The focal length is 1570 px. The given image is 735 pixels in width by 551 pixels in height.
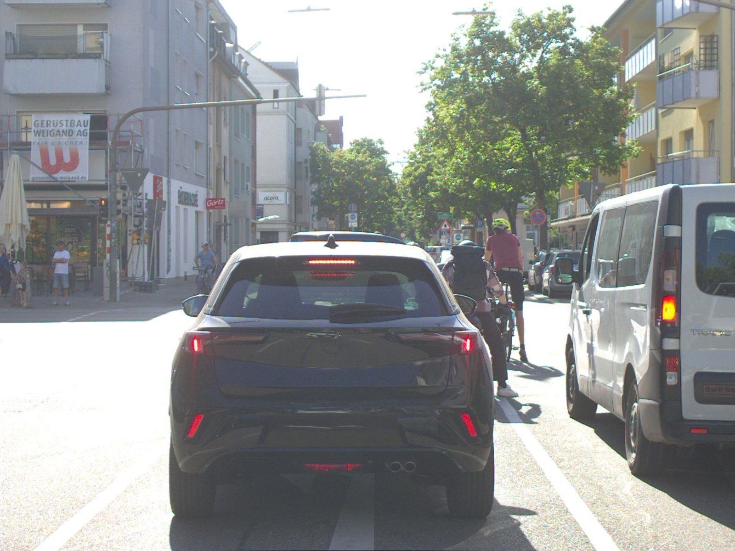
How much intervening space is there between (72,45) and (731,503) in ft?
144

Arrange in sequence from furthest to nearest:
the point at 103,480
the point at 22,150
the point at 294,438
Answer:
the point at 22,150 → the point at 103,480 → the point at 294,438

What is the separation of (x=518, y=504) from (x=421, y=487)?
3.32 feet

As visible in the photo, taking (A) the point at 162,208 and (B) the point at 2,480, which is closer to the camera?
(B) the point at 2,480

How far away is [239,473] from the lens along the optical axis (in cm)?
814

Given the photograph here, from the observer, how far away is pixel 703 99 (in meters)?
51.8

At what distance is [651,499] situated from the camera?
9.63m

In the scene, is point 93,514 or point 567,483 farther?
point 567,483

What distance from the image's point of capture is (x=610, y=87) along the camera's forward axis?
6032cm

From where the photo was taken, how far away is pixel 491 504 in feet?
27.3

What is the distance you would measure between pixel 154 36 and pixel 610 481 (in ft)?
138

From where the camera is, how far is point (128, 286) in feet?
143

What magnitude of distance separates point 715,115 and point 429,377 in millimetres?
47497

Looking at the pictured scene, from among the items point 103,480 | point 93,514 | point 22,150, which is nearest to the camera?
point 93,514

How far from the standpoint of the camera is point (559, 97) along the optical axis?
5574 centimetres

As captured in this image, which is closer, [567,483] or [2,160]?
[567,483]

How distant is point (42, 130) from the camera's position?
158 ft

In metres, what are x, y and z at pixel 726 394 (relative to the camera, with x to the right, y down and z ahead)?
(2.21, 0.73, 9.73)

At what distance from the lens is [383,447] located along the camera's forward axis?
27.0 feet

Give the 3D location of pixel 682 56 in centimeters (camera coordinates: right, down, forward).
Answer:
(1206, -834, 6040)

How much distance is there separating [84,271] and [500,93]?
21039mm

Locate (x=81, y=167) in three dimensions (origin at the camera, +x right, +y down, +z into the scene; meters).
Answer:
(-8.80, -3.31, 48.29)

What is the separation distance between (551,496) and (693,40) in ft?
166
